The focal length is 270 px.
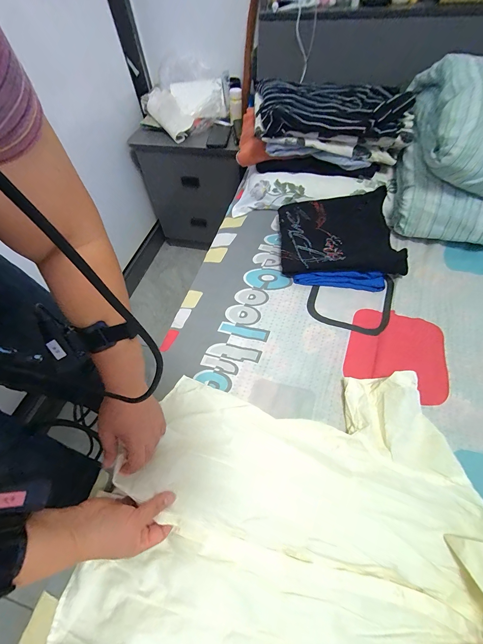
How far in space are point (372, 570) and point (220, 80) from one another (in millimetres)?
1483

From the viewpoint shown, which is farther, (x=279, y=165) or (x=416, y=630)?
(x=279, y=165)

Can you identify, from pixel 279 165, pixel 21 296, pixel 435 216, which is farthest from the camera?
pixel 279 165

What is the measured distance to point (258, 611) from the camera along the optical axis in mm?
344

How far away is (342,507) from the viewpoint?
40.1 cm

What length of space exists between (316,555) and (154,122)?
1.454 metres

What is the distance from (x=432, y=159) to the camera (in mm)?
594

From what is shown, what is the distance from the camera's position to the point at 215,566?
0.368 m

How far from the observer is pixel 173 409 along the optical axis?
479mm

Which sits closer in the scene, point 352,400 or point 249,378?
point 352,400

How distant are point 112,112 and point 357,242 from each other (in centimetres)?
113.9

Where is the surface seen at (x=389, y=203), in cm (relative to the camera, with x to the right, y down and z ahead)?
(41.4, -33.1, 75.6)

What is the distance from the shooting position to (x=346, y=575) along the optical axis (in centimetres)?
36.6

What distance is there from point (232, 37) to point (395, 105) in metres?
0.792

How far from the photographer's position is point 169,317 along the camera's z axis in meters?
1.280

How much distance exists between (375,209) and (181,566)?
83.8 cm

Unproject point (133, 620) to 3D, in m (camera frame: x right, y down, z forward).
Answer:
(-0.138, 0.382, 0.346)

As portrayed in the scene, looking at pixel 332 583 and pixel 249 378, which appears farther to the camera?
pixel 249 378

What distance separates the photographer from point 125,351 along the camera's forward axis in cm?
35.9

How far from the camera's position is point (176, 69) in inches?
47.49

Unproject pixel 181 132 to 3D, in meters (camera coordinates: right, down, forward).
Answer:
(-0.232, -0.740, 1.051)

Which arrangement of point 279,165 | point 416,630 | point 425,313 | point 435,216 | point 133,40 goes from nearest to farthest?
point 416,630
point 425,313
point 435,216
point 279,165
point 133,40

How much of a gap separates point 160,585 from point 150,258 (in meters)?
1.365
